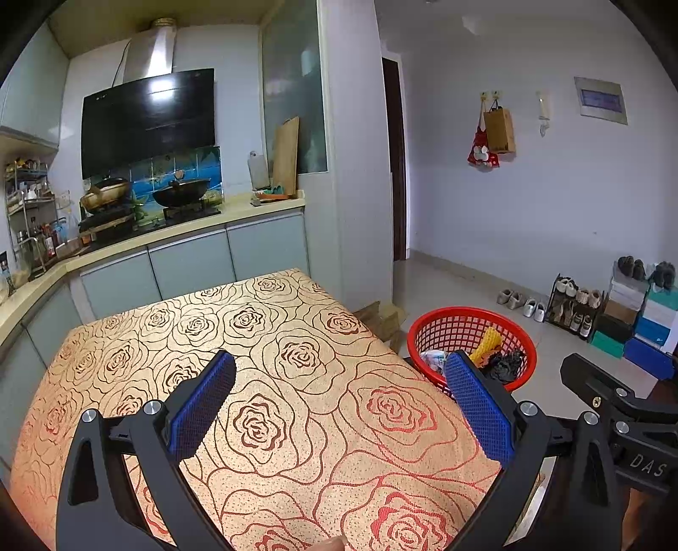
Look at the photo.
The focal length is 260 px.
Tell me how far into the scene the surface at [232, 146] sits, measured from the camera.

approx. 138.4 centimeters

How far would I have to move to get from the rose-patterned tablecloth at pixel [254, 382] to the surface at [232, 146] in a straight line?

approx. 156.3 centimeters

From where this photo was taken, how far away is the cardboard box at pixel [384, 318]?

approx. 120.4 centimeters

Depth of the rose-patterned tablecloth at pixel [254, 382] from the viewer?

approx. 29.8 centimeters

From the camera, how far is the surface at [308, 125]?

approx. 100.6 centimeters

